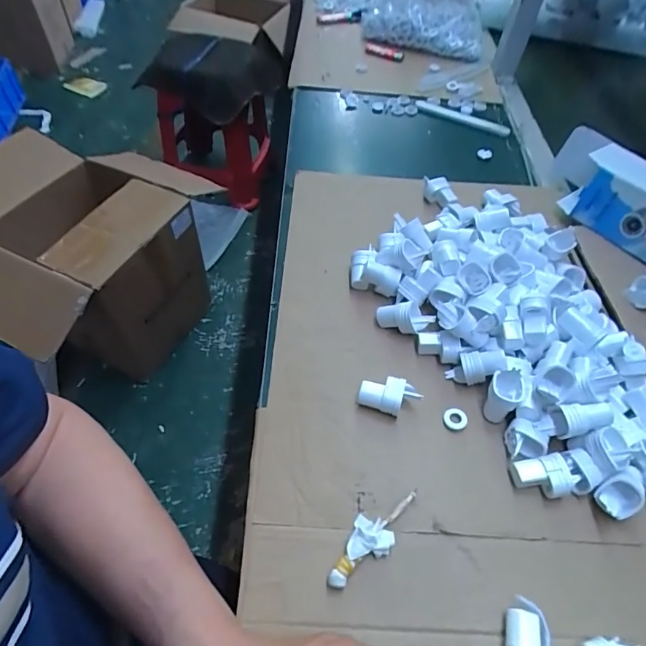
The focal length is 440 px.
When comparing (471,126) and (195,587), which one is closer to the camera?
(195,587)

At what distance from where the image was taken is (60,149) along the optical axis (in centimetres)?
119.4

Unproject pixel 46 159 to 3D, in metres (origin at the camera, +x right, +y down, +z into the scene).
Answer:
(-0.765, -0.452, 1.225)

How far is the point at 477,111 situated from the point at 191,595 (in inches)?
33.69

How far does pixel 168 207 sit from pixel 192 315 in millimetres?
338

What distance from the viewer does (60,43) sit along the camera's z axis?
216.9 centimetres

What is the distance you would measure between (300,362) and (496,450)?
0.22 metres

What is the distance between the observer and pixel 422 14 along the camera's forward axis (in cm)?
91.4

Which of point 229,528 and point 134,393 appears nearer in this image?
point 229,528

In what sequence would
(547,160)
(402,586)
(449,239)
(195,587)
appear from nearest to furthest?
(195,587) < (402,586) < (449,239) < (547,160)

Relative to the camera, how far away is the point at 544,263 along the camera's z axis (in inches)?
21.06

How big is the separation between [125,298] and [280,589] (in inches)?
37.35

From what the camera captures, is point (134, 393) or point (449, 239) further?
point (134, 393)

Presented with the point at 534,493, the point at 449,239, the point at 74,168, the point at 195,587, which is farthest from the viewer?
the point at 74,168

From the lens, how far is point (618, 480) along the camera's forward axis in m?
0.39

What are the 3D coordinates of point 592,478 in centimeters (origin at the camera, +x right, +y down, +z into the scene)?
(24.2, 14.0, 39.8)

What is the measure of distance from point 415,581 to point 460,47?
1.00m

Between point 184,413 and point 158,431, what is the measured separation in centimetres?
7.9

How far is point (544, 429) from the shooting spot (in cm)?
41.7

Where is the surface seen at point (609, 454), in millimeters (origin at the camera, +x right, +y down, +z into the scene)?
(256, 118, 396)

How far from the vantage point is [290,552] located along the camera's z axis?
1.228 feet

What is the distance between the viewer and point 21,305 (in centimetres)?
91.9

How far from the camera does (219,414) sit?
1.21 meters
